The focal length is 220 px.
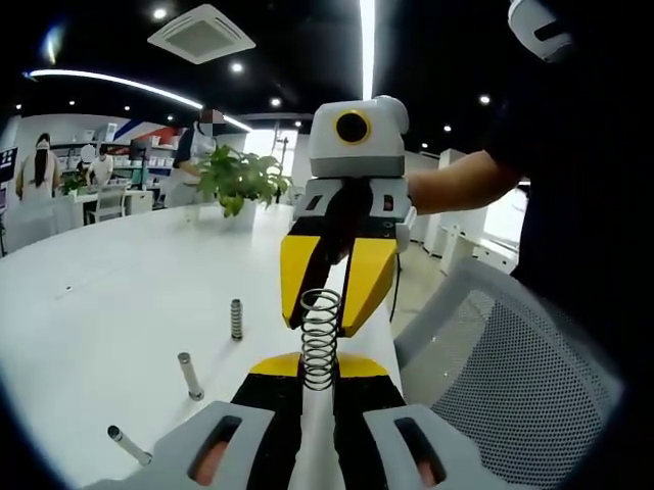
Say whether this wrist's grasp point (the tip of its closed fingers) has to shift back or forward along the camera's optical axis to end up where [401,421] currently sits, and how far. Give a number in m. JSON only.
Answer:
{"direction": "back", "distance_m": 0.067}

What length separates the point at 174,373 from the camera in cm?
16.6

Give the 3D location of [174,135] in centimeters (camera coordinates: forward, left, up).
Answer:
(386.5, 374.0, 299.4)

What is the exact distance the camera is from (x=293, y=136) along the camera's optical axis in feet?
16.240

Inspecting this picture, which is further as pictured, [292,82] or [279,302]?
[292,82]

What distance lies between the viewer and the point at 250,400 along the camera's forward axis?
6.1 centimetres

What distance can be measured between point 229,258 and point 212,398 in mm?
396

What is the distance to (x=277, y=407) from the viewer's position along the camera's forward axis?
59mm

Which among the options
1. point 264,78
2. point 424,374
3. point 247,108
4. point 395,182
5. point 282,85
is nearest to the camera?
point 395,182

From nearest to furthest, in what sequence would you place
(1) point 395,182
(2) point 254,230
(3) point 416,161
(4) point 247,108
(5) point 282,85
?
1. (1) point 395,182
2. (2) point 254,230
3. (5) point 282,85
4. (4) point 247,108
5. (3) point 416,161

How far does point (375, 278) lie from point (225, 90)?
5045 mm

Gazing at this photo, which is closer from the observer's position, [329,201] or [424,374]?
[329,201]

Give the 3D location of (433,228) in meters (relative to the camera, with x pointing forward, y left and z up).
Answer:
(4.487, -2.542, 0.599)

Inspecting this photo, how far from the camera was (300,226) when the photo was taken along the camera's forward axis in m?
0.153

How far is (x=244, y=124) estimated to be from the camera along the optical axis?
14.893ft

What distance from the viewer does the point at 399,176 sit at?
160 millimetres

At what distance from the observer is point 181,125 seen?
3878mm

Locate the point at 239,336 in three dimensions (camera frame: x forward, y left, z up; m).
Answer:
(0.253, 0.109, -0.107)

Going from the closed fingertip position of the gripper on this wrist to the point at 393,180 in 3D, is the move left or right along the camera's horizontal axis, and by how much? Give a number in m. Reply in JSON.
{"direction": "right", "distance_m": 0.054}

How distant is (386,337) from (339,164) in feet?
0.853

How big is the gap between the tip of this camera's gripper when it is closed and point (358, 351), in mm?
174

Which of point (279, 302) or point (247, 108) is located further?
point (247, 108)

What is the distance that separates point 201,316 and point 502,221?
4836 millimetres

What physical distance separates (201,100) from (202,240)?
5.044 meters

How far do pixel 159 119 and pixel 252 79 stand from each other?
2.654 m

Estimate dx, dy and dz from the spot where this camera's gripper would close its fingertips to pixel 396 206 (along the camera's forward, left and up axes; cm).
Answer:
(2.7, -4.8, 9.2)

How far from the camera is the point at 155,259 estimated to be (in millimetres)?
412
